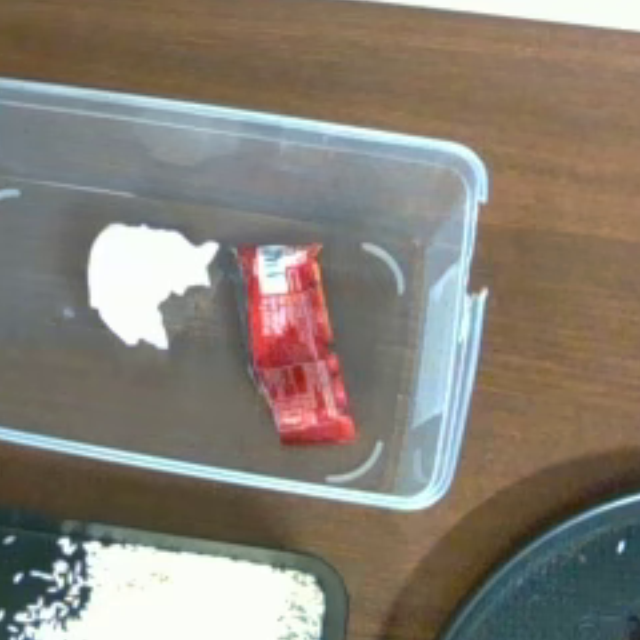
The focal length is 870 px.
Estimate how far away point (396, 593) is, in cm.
47.4
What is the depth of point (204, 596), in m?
0.475
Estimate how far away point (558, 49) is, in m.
0.559
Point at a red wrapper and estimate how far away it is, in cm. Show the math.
Location: (292, 358)
Opposite edges: (273, 246), (311, 443)
Size in the image = √((311 − 273)² + (443 − 246)²) = 201 px
Real size ≈ 11.6 cm
Depth = focal length × real size ÷ size in the image = 870 × 11.6 ÷ 201 = 50.2 cm
